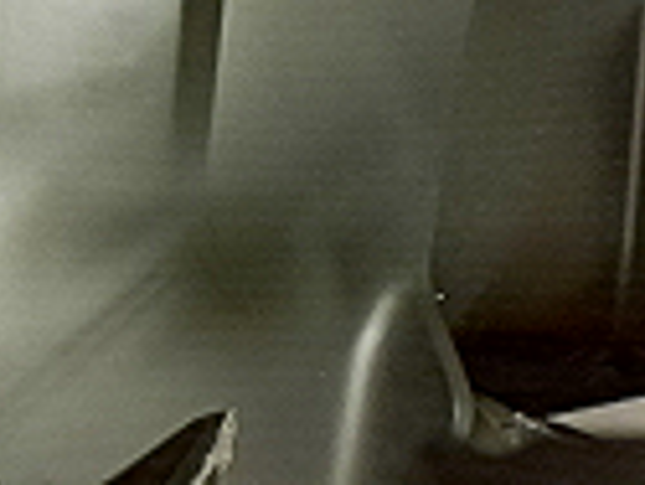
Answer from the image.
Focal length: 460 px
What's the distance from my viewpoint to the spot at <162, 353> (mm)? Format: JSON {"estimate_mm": 195}
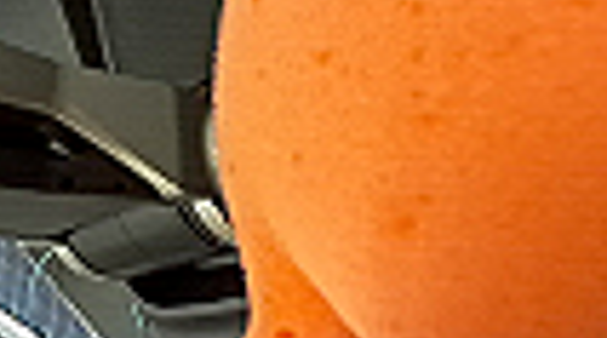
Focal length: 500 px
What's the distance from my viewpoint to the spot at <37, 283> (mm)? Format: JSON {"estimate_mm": 1082}
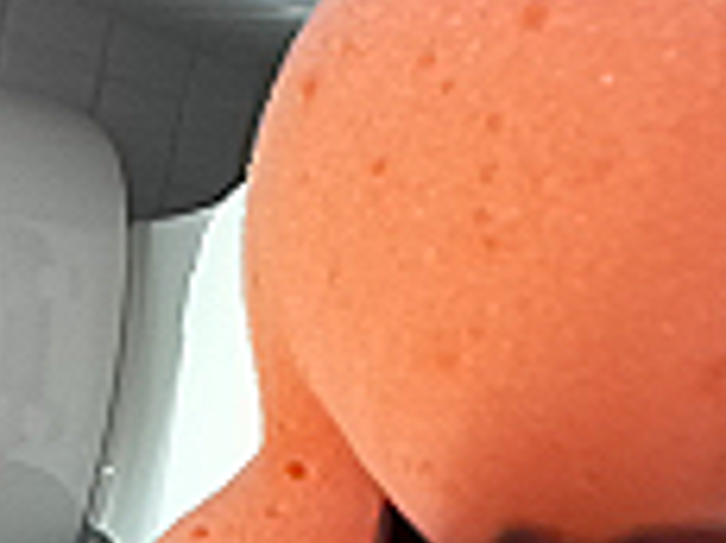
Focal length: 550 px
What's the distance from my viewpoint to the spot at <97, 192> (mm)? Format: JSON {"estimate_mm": 343}
